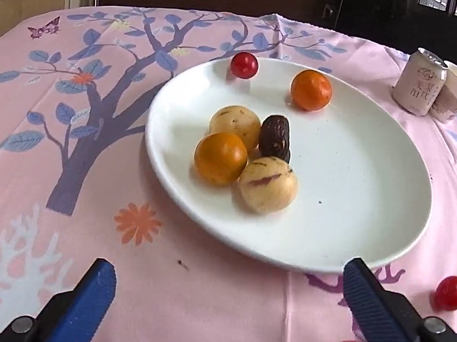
Input: I'd like the distance from the camera to the white plate.
Output: Approximately 0.233 m
Input: the striped yellow fruit, width
Output: Approximately 0.041 m
Input: Distance of the small red tomato at pixel (244,65) relative to the orange at pixel (220,158)?
Output: Approximately 0.137 m
